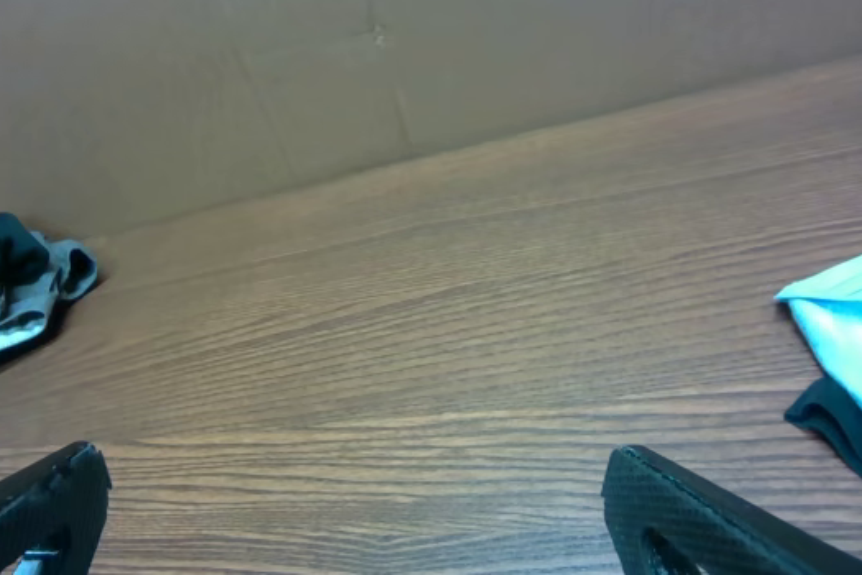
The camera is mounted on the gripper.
Question: Is the gap between the fingertips and the light blue cloth located at (836, 301) smaller than 20 centimeters? Return a boolean.
Answer: False

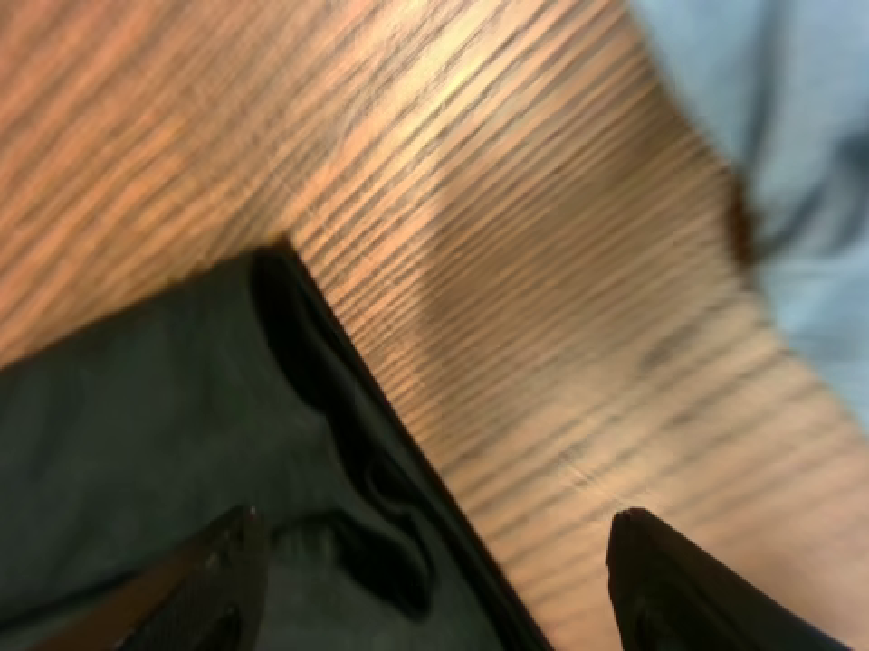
Question: Is the gap between the fingertips and the light blue cloth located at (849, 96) smaller than 8 centimeters? Return a boolean.
Answer: False

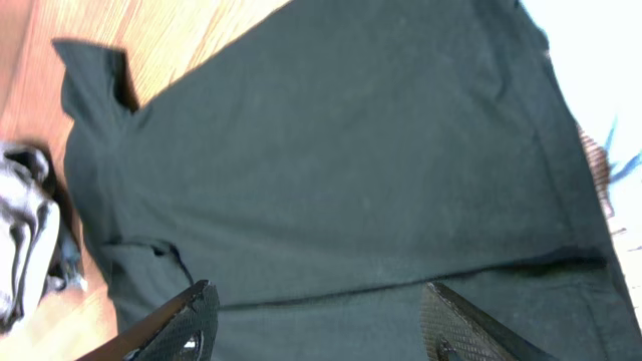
Question: Is the gap between the fingertips and the light blue cloth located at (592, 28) smaller than 40 centimeters? Return a boolean.
Answer: True

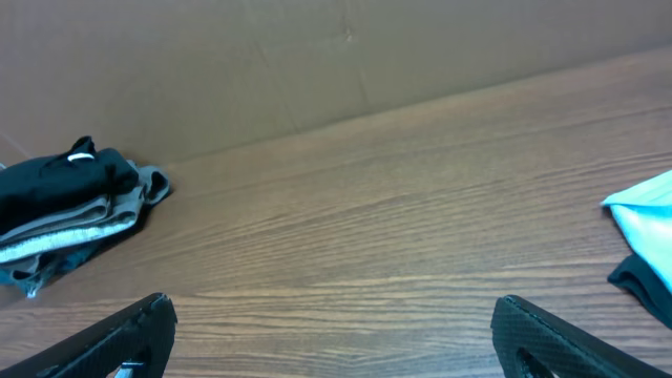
Question: Is the gap between the fingertips and the light blue cloth located at (641, 205) smaller than 20 centimeters? Return a boolean.
Answer: False

